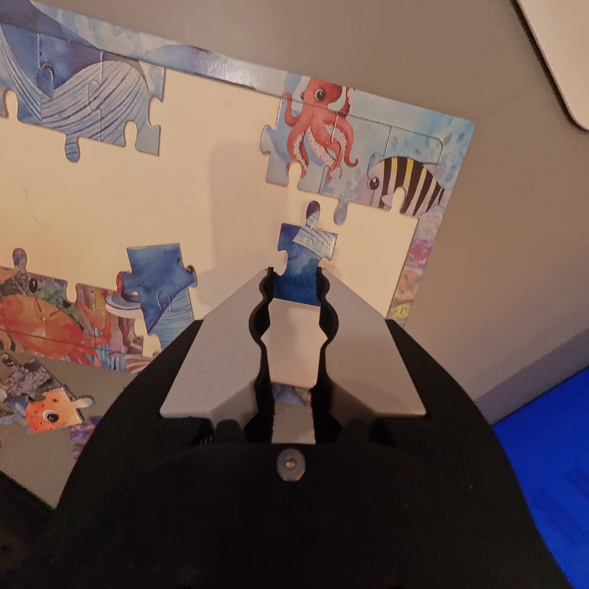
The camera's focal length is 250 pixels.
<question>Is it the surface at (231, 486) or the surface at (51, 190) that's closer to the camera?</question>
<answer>surface at (231, 486)</answer>
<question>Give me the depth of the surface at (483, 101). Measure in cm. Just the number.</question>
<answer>15</answer>
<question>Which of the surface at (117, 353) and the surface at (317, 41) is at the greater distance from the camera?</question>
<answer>surface at (117, 353)</answer>
